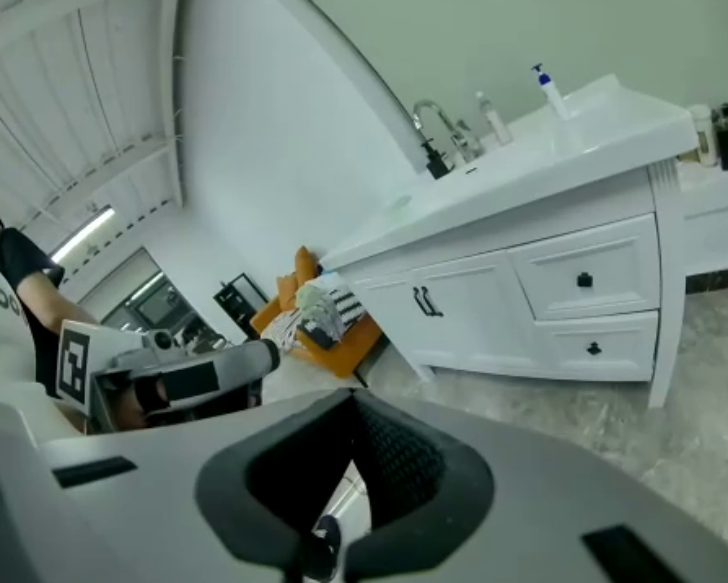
1. For this image, determine the depth of the spot at (x=290, y=339). Use meters. Reply in plain English.
The spot at (x=290, y=339) has a depth from the camera of 1.73 metres.
2. How much extra depth does the spot at (x=181, y=295) have over the spot at (x=487, y=57) in meters? Reply in plain English.
Along the optical axis, the spot at (x=181, y=295) is offset behind the spot at (x=487, y=57) by 2.92 metres.
3. Compute the depth of the spot at (x=230, y=336) in camera coordinates. Use meters. Reply in plain English.
Judging by eye, the spot at (x=230, y=336) is 3.81 metres from the camera.
4. Is it the case that the spot at (x=406, y=192) lies farther from the camera than the spot at (x=507, y=139)?
Yes
5. What's the distance to the spot at (x=179, y=264) from the camera position in meters? Reply in plain English.
The depth of the spot at (x=179, y=264) is 3.45 metres.
6. Estimate the distance that separates the spot at (x=507, y=139) and the spot at (x=230, y=336). Use meters. Reply in plain English.
From the spot at (x=507, y=139) to the spot at (x=230, y=336) it is 4.35 metres.
